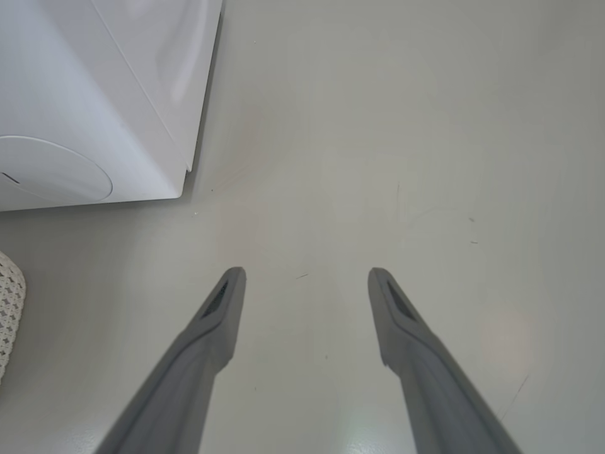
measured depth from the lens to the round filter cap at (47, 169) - 28 cm
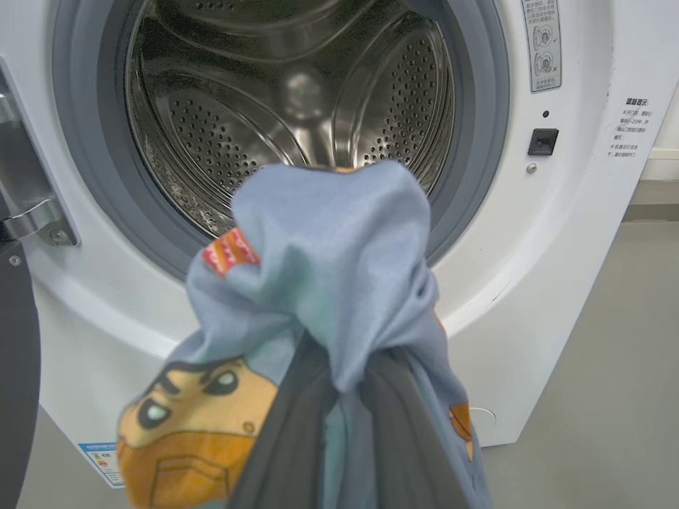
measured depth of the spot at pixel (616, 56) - 22 cm
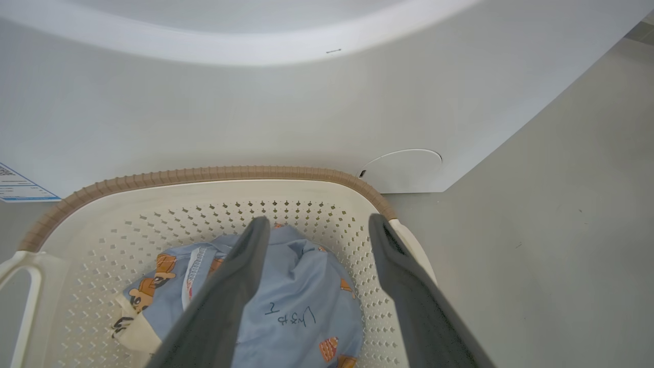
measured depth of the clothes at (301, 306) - 22 cm
